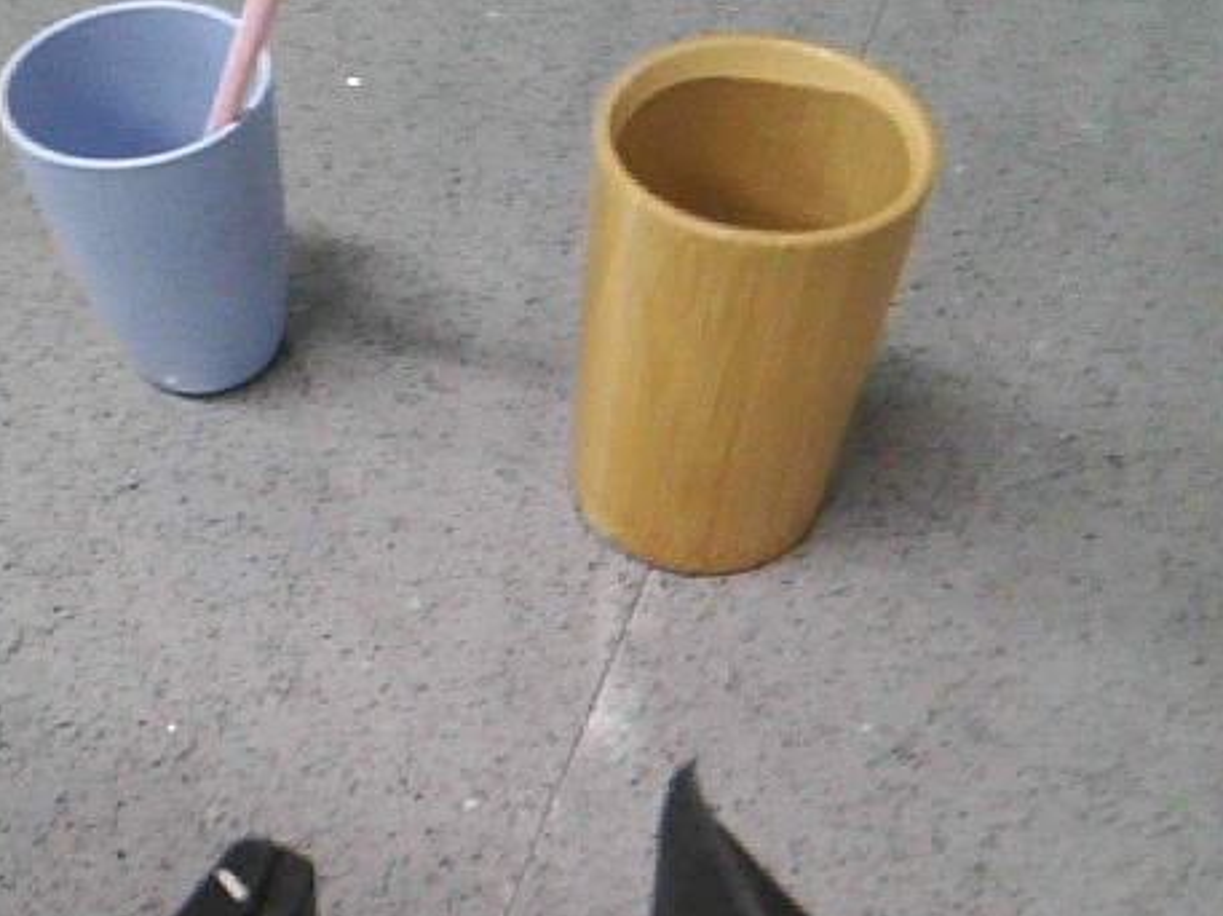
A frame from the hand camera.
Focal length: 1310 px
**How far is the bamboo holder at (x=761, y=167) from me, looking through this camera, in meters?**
about 0.362 m

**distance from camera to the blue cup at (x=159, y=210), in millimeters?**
about 372 mm

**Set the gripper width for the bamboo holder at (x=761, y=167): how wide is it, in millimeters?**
about 78 mm

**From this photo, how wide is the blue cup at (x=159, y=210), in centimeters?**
about 7.1 cm

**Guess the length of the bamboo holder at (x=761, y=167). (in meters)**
about 0.147 m

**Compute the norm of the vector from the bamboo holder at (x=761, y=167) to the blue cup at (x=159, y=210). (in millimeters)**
about 168 mm

